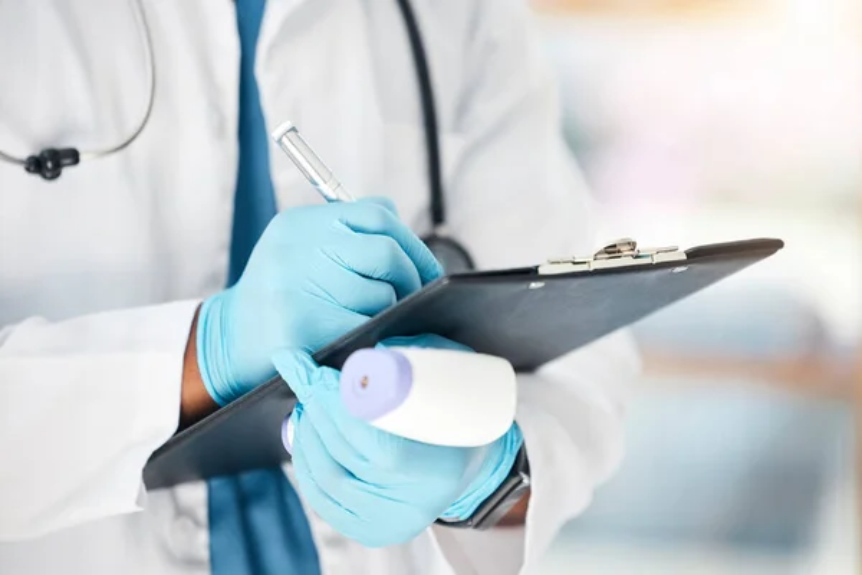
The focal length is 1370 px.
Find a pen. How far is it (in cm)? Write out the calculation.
Pixel: (311, 164)
Opposite edges: (277, 127), (344, 200)
Apparent size = sqrt((344 - 277)**2 + (200 - 127)**2) = 99 px
Real size ~ 4.9 cm
Depth = focal length * real size / apparent size = 1370 * 4.9 / 99 = 67.8 cm
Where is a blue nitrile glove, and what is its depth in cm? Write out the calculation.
Pixel: (382, 462)
Opposite edges: (290, 416), (477, 505)
Apparent size = sqrt((477 - 290)**2 + (505 - 416)**2) = 207 px
Real size ~ 9.9 cm
Depth = focal length * real size / apparent size = 1370 * 9.9 / 207 = 65.5 cm
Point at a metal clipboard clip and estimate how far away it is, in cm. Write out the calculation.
Pixel: (614, 258)
Opposite edges: (538, 269), (684, 252)
Apparent size = sqrt((684 - 538)**2 + (269 - 252)**2) = 147 px
Real size ~ 6.7 cm
Depth = focal length * real size / apparent size = 1370 * 6.7 / 147 = 62.4 cm
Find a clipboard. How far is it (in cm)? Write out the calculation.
Pixel: (480, 325)
Opposite edges: (144, 472), (773, 239)
Apparent size = sqrt((773 - 144)**2 + (472 - 239)**2) = 671 px
Real size ~ 32.4 cm
Depth = focal length * real size / apparent size = 1370 * 32.4 / 671 = 66.2 cm
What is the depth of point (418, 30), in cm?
89.5
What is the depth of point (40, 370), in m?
0.69
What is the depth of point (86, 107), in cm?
76.5
